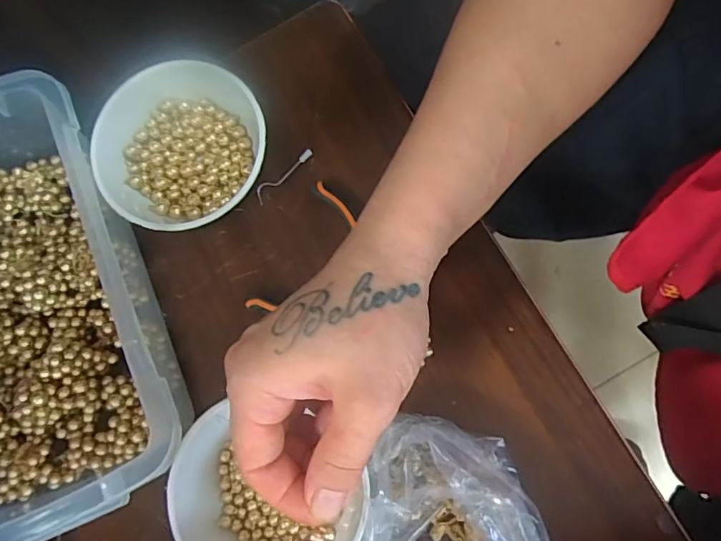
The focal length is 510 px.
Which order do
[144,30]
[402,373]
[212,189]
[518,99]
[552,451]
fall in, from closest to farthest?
1. [402,373]
2. [518,99]
3. [552,451]
4. [212,189]
5. [144,30]

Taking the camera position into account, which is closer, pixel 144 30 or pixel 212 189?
pixel 212 189

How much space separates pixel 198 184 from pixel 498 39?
0.737 feet

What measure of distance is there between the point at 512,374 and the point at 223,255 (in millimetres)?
213

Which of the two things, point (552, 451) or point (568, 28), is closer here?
point (568, 28)

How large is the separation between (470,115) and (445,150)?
0.072 ft

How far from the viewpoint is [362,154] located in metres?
0.37

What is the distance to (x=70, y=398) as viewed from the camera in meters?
0.32

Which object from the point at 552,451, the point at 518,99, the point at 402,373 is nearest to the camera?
the point at 402,373

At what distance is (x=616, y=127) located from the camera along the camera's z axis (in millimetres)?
347

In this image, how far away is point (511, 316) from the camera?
1.113ft

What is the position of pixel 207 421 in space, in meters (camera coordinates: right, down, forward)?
(-0.092, 0.091, 0.307)

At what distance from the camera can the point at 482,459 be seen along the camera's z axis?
29.9 centimetres

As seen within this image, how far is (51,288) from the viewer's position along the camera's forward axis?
331 millimetres

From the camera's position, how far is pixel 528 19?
22.4 cm

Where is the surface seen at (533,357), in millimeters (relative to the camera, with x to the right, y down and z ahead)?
(112, 56, 332)

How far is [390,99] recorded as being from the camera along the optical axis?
37.5 cm

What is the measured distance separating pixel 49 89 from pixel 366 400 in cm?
27.6

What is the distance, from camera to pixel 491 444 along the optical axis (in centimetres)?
31.2

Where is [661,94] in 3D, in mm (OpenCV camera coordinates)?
(194, -113, 328)

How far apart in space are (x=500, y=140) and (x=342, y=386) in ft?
0.41

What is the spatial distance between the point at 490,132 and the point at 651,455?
0.67 meters

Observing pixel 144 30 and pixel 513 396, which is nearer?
pixel 513 396
